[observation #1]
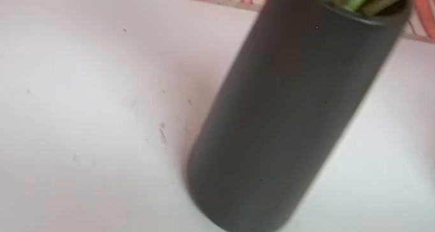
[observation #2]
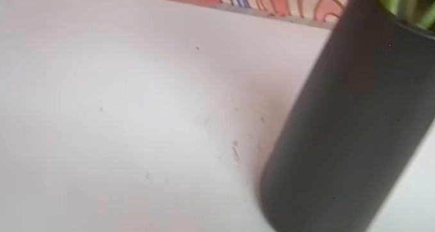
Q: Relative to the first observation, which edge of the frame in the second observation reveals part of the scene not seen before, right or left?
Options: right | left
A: left
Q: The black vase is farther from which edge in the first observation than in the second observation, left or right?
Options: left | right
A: right
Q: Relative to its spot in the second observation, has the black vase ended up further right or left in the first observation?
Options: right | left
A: left
